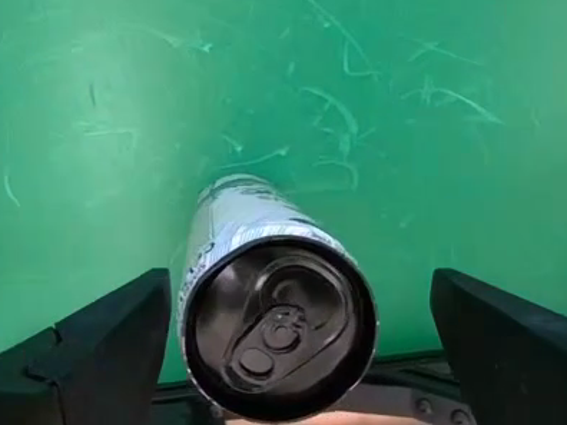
Camera frame vertical offset sign from the gripper's centerline for the can seen at <278, 324>:
Down.
forward distance from fingertips along the approach axis to the can seen at <278, 324>:
2.5 centimetres.
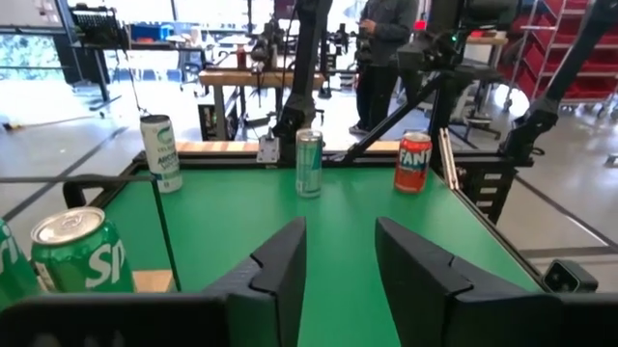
Camera frame vertical offset sign from the gripper's centerline for the green Sprite can seen at <78, 250>:
Down.
forward distance from fingertips along the approach axis to the green Sprite can seen at <78, 250>:
13.0 centimetres.
